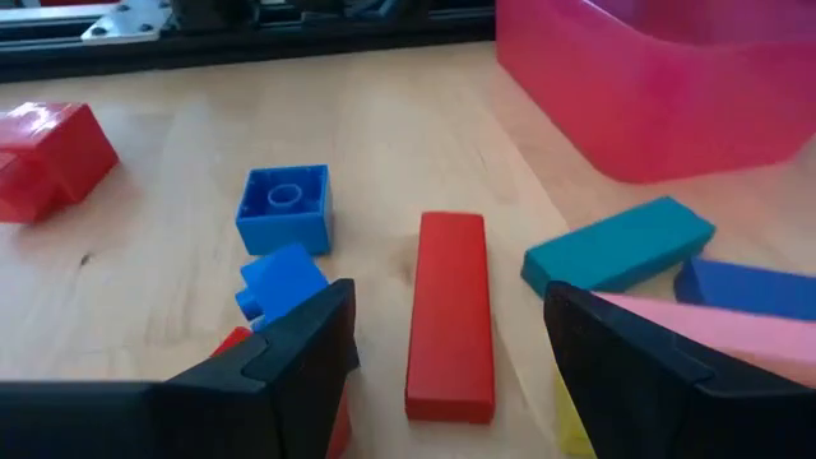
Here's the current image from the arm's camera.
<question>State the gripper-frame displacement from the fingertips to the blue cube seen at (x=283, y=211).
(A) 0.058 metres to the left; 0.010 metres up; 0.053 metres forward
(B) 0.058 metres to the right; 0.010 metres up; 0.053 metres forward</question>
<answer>A</answer>
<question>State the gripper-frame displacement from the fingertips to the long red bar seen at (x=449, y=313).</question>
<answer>0.002 metres to the right; 0.012 metres down; 0.017 metres forward</answer>
